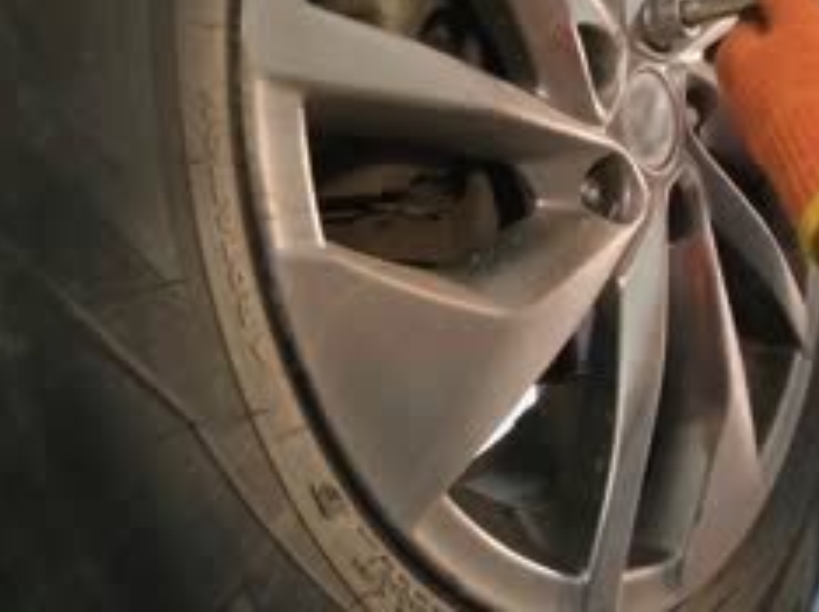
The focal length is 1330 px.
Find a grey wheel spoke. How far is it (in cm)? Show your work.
Pixel: (715, 400)
Edge pixels: (698, 201), (726, 554)
Apparent span = √((726 − 698)² + (554 − 201)²) = 354 px
Real span ≈ 15.8 cm
Depth = focal length × real span / apparent span = 1330 × 15.8 / 354 = 59.4 cm
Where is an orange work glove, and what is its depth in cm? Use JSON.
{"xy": [817, 99], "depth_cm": 50.5}
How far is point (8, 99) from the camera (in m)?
0.311
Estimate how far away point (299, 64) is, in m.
0.385
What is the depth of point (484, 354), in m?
0.437
